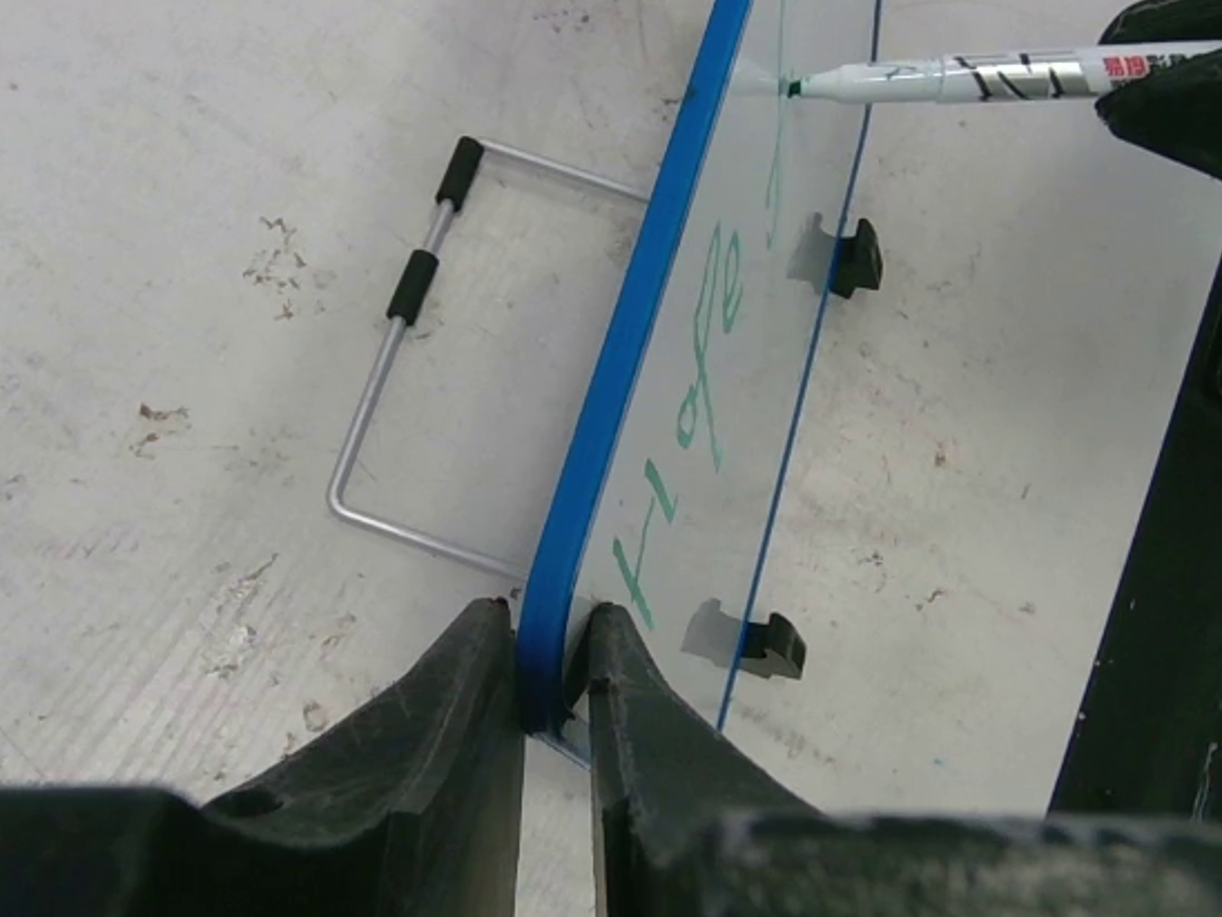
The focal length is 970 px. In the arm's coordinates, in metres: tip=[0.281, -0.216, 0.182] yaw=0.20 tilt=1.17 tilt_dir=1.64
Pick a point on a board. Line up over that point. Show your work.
Board: pixel (656, 529)
Going straight down, the gripper lands at: (550, 623)
Offset right in the picture ≈ 0.019 m
Offset up in the picture ≈ 0.018 m
Picture right, in the arm's axes = (cos(yaw), sin(yaw)) = (cos(0.20), sin(0.20)) = (0.980, 0.199)
Picture up, in the arm's axes = (-sin(yaw), cos(yaw)) = (-0.199, 0.980)
Move = offset right × picture right + offset up × picture up = 0.019 × (0.980, 0.199) + 0.018 × (-0.199, 0.980) = (0.015, 0.021) m
Target = tip + move = (0.281, -0.216) + (0.015, 0.021) = (0.296, -0.195) m
Distance to move = √(0.015² + 0.021²) = 0.026 m
Lined up already (within 0.02 m)? 0.026 ≥ 0.02, so no
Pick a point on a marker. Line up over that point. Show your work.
Marker: pixel (1064, 72)
Going straight down, the gripper lands at: (550, 623)
Offset right in the picture ≈ 0.107 m
Offset up in the picture ≈ 0.122 m
Picture right, in the arm's axes = (cos(yaw), sin(yaw)) = (cos(0.20), sin(0.20)) = (0.980, 0.199)
Picture up, in the arm's axes = (-sin(yaw), cos(yaw)) = (-0.199, 0.980)
Move = offset right × picture right + offset up × picture up = 0.107 × (0.980, 0.199) + 0.122 × (-0.199, 0.980) = (0.081, 0.141) m
Target = tip + move = (0.281, -0.216) + (0.081, 0.141) = (0.362, -0.075) m
Distance to move = √(0.081² + 0.141²) = 0.163 m
Lined up already (within 0.02 m)? 0.163 ≥ 0.02, so no
